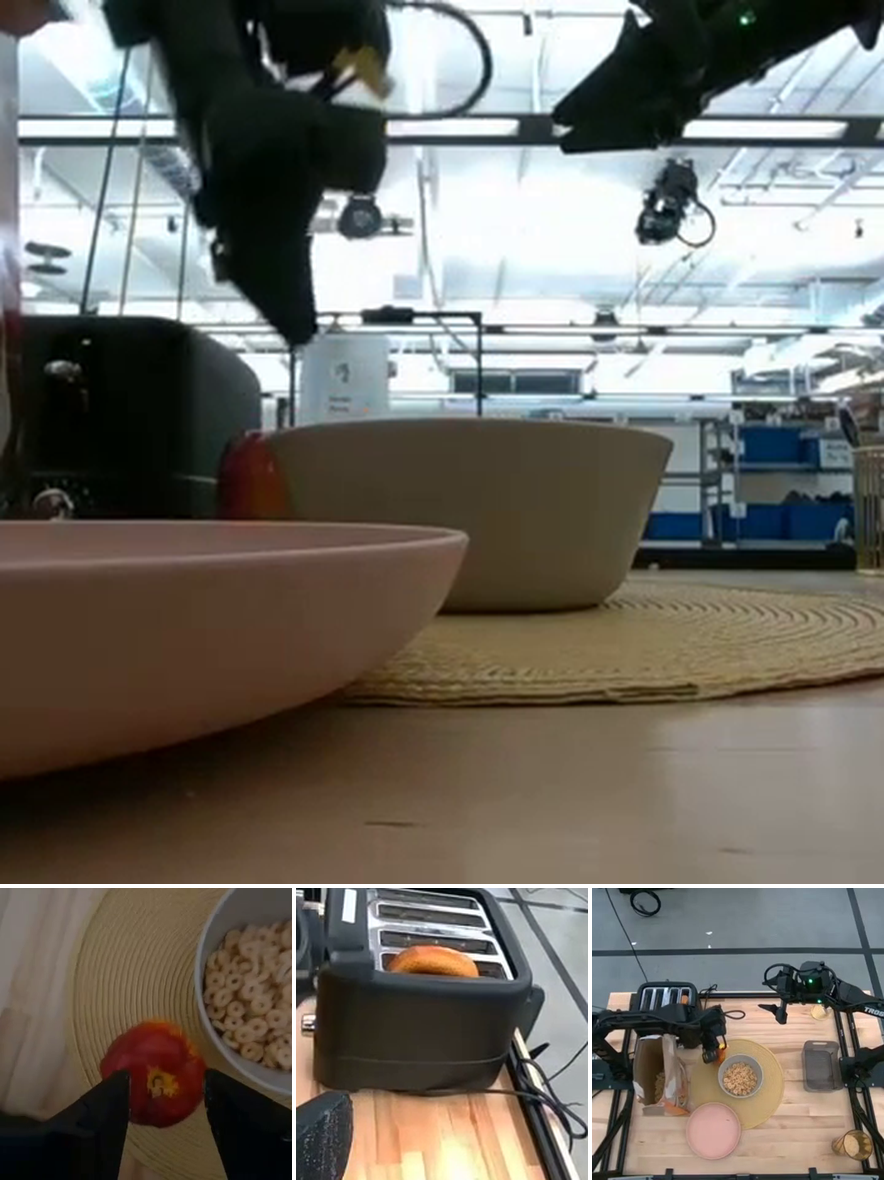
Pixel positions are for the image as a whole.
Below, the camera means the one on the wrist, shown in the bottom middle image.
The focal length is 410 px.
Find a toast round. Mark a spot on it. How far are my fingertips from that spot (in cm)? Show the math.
Where the fingertips would meet: at (495, 1097), depth: about 10.9 cm
Toast round: at (432, 961), depth: about 41.1 cm
Ahead = object depth - fingertip depth = 41.1 - 10.9 = 30.2 cm
Right of the fingertips: about -3.4 cm
Down from the fingertips: about -8.5 cm
Distance = sqrt(ahead^2 + right^2 + down^2) = sqrt(30.2^2 + (-3.4)^2 + (-8.5)^2) = 31.6 cm
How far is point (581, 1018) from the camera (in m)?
2.122
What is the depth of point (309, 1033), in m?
0.525
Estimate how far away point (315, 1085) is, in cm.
47.3
